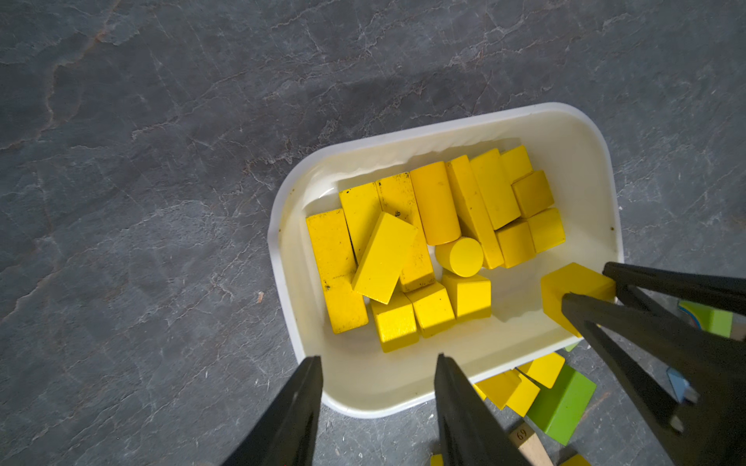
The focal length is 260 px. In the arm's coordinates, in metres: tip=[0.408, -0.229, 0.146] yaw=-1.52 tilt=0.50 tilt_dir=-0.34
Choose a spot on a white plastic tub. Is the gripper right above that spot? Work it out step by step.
White plastic tub: at (374, 384)
Where the gripper would land: (347, 292)
Offset right in the image ≈ 0.016 m
Offset up in the image ≈ -0.054 m
Image right, in the arm's axes = (cos(yaw), sin(yaw)) = (cos(-1.52), sin(-1.52)) = (0.051, -0.999)
Image up, in the arm's axes = (-sin(yaw), cos(yaw)) = (0.999, 0.051)
Move = offset right · image right + offset up · image up = 0.016 · (0.051, -0.999) + (-0.054) · (0.999, 0.051) = (-0.053, -0.019) m
Goal = tip + move = (0.408, -0.229) + (-0.053, -0.019) = (0.355, -0.248) m
Length of the move = √((-0.053)² + (-0.019)²) = 0.056 m
Lined up (within 0.02 m)? 0.056 ≥ 0.02, so no
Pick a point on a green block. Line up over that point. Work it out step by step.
Green block: at (560, 403)
Where the gripper would land: (347, 292)
Offset right in the image ≈ 0.192 m
Offset up in the image ≈ -0.103 m
Image right, in the arm's axes = (cos(yaw), sin(yaw)) = (cos(-1.52), sin(-1.52)) = (0.051, -0.999)
Image up, in the arm's axes = (-sin(yaw), cos(yaw)) = (0.999, 0.051)
Move = offset right · image right + offset up · image up = 0.192 · (0.051, -0.999) + (-0.103) · (0.999, 0.051) = (-0.093, -0.197) m
Goal = tip + move = (0.408, -0.229) + (-0.093, -0.197) = (0.315, -0.426) m
Length of the move = √((-0.093)² + (-0.197)²) = 0.218 m
Lined up before moving (within 0.02 m)? 0.218 ≥ 0.02, so no
